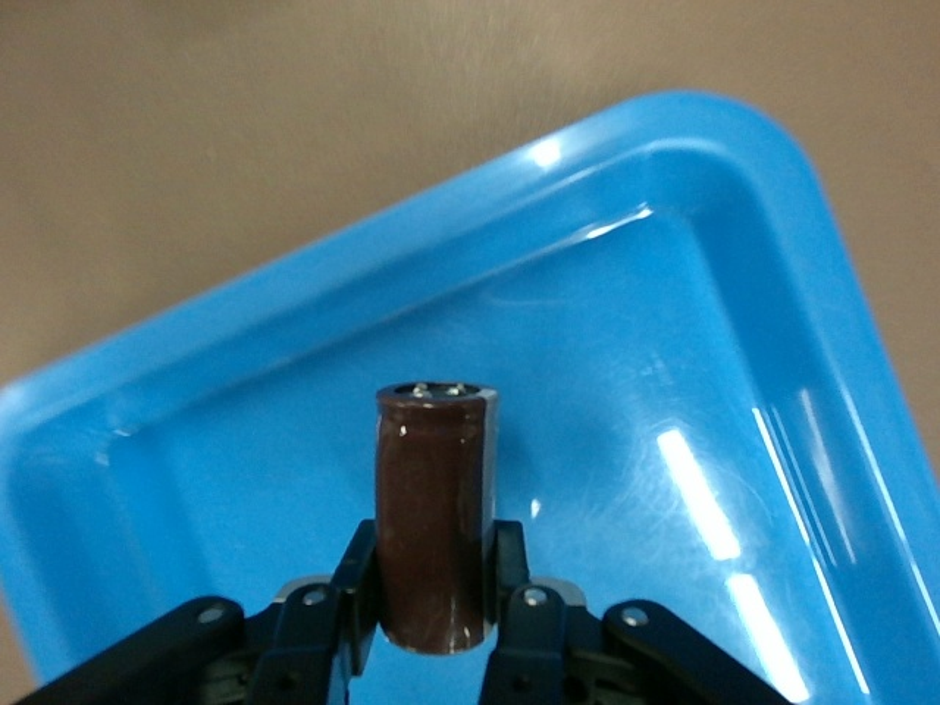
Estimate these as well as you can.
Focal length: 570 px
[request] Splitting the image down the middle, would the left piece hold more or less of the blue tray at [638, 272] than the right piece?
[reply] Less
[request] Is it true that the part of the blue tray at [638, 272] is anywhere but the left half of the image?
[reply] Yes
